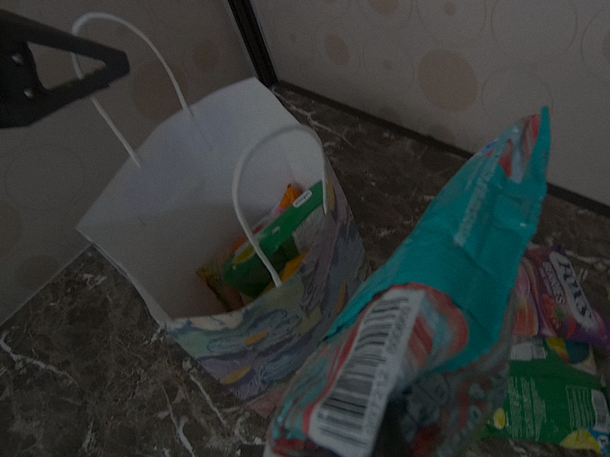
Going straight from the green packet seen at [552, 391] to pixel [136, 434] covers 47.5 cm.
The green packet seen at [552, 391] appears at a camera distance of 36.0 cm.
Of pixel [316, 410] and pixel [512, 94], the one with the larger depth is pixel [512, 94].
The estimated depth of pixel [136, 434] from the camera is 50.9 cm.
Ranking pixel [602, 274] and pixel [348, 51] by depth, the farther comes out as pixel [348, 51].
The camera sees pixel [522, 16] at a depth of 41.4 cm.
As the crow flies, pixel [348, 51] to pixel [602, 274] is 52.3 cm.
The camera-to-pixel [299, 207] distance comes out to 40.0 cm.
